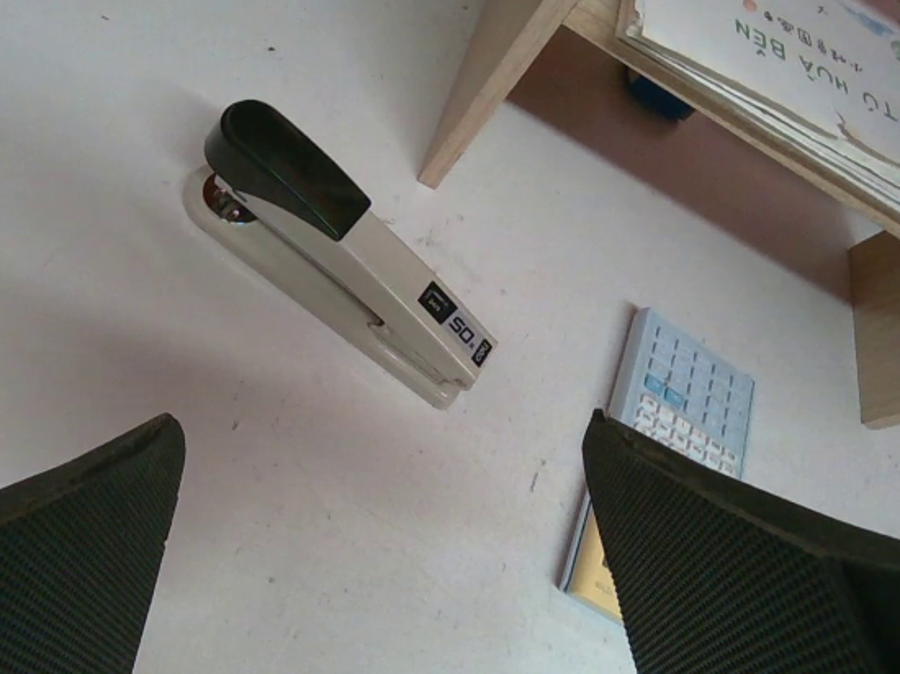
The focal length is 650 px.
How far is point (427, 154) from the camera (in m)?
0.343
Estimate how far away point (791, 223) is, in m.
0.457
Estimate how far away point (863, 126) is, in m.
0.251
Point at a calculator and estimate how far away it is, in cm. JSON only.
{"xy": [678, 393], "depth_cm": 33.1}
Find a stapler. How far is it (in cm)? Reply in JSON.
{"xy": [270, 197], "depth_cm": 24.6}
